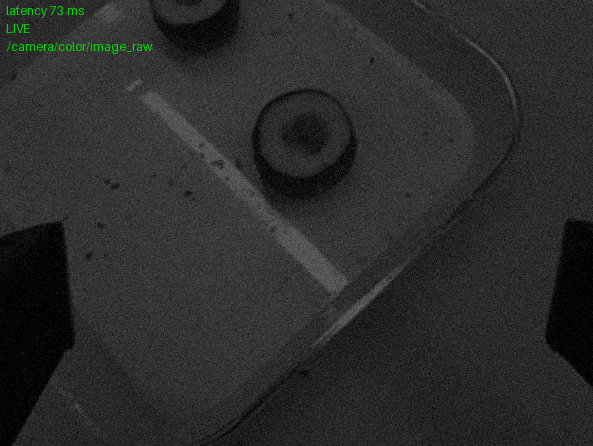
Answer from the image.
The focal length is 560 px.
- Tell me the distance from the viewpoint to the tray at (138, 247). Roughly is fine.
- 168 mm
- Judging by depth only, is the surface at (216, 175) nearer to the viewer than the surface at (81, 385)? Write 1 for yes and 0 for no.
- 0
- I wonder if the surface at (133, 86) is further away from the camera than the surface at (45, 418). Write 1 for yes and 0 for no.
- 1
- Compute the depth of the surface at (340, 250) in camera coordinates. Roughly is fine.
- 165 mm
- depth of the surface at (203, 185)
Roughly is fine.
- 173 mm
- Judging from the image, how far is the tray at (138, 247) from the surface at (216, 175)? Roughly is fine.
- 33 mm
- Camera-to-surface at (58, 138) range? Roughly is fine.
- 182 mm
